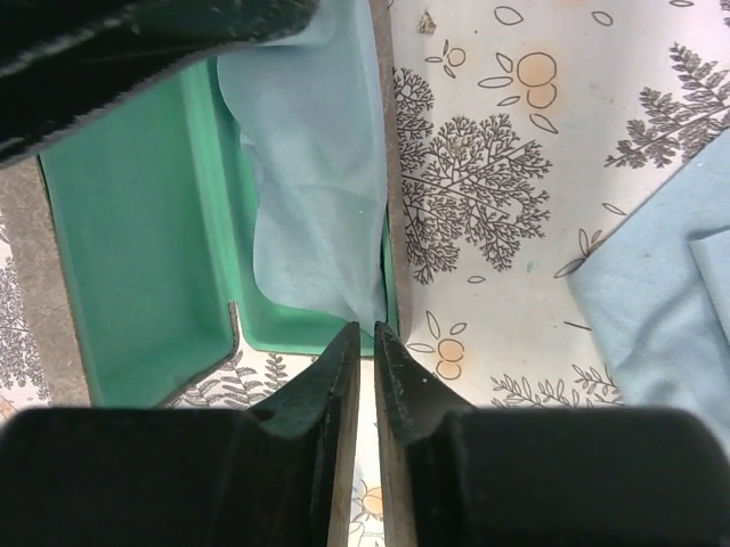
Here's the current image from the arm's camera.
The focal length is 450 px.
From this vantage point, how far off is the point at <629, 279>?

5.3 inches

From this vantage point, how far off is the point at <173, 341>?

5.8 inches

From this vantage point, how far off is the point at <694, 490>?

1.2 inches

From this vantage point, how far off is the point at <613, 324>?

5.5 inches

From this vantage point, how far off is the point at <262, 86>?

5.6 inches

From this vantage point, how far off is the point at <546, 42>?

5.1 inches

